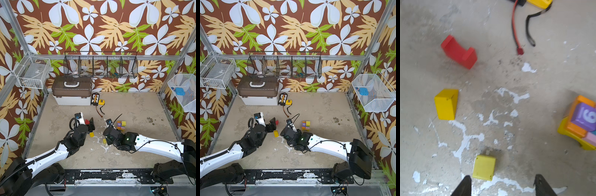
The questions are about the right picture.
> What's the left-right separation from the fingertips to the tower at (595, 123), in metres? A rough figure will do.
0.13 m to the right
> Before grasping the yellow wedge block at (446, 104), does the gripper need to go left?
yes
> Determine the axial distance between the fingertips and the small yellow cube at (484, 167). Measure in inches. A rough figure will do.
3 in
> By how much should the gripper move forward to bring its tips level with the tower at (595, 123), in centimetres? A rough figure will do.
9 cm
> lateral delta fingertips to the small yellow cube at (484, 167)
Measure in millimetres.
25 mm to the left
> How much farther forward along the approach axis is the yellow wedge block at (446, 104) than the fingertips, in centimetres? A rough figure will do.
14 cm
